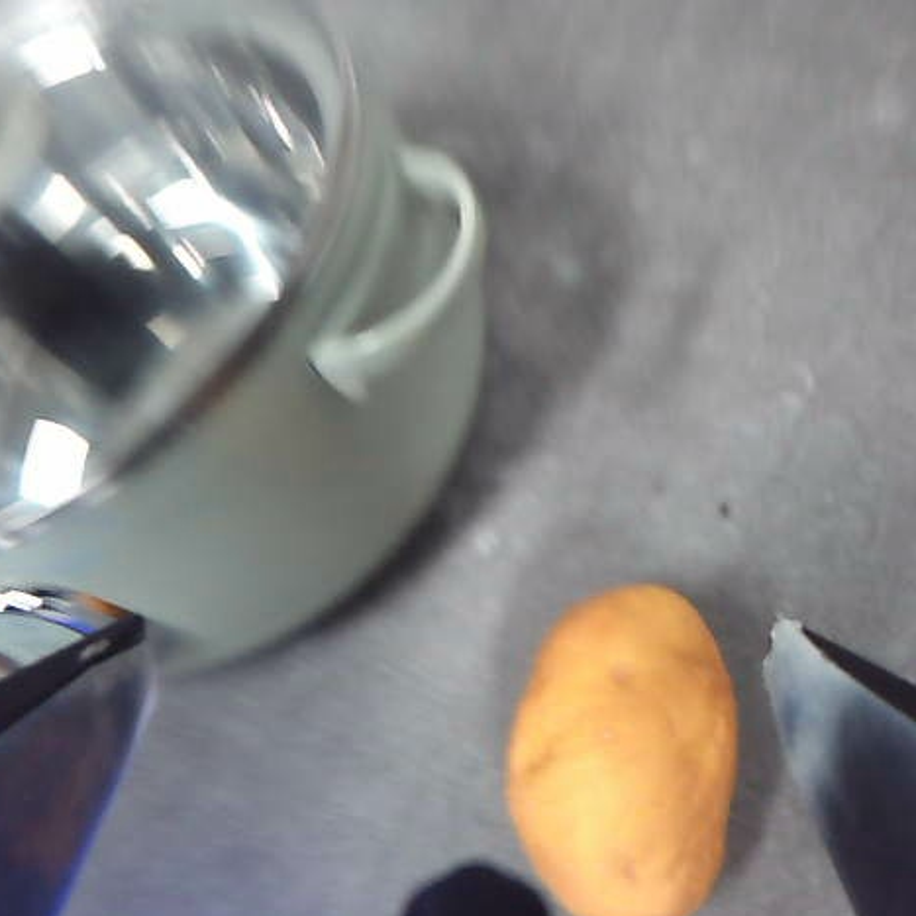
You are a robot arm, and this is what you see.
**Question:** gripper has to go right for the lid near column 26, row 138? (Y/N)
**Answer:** N

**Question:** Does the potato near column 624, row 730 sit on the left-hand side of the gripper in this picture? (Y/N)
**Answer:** N

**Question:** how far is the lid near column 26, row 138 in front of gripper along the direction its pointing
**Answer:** 14.9 cm

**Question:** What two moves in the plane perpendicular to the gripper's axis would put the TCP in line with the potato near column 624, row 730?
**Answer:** 4.4 cm right / 7.9 cm down

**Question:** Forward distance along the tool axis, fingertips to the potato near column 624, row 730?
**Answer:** 8.1 cm

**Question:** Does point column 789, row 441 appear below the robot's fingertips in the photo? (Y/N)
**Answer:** N

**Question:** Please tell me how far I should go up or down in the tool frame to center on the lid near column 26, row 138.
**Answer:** 6.9 cm up

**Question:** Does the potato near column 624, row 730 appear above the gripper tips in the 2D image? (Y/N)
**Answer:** N

